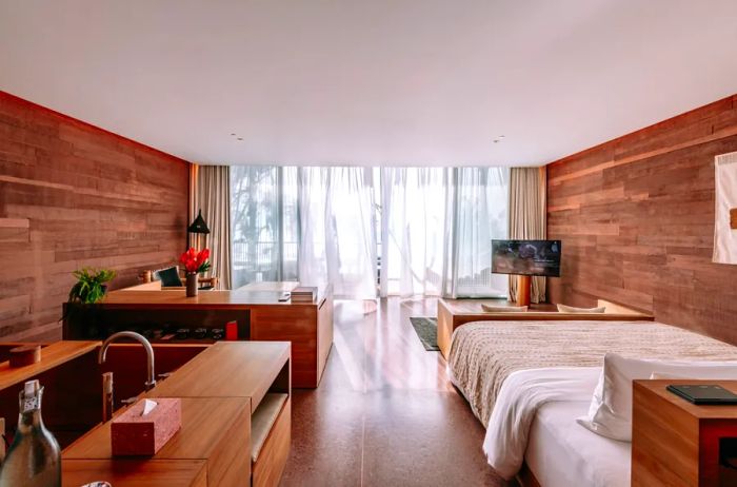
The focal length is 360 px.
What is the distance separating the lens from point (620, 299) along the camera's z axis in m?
4.66

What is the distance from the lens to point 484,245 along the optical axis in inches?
275

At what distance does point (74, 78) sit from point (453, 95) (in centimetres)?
304

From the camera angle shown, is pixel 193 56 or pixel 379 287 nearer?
pixel 193 56

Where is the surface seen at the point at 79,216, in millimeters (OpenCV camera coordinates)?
(-3160, -294, 3988)

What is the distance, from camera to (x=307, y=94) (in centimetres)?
318

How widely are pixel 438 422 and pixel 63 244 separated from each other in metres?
4.05

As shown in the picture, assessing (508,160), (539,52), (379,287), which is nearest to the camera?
(539,52)

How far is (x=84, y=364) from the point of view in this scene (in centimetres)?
197

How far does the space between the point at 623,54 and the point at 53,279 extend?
5.25m

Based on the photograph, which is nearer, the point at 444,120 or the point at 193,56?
the point at 193,56

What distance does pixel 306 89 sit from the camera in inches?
120

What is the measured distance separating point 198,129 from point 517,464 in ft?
14.5

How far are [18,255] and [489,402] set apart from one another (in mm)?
4129

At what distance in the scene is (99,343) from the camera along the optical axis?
1996 millimetres

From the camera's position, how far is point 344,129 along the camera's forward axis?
4207 millimetres

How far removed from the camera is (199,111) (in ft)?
11.9

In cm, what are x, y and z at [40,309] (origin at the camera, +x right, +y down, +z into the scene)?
(-316, 63, 351)

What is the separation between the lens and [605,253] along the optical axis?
4.94 m

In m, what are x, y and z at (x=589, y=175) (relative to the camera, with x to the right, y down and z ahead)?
(3.22, -0.99, 5.33)

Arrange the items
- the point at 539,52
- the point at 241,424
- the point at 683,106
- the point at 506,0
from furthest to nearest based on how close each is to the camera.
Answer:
the point at 683,106
the point at 539,52
the point at 506,0
the point at 241,424

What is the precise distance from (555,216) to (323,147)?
421cm

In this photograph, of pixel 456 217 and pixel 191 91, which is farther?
pixel 456 217
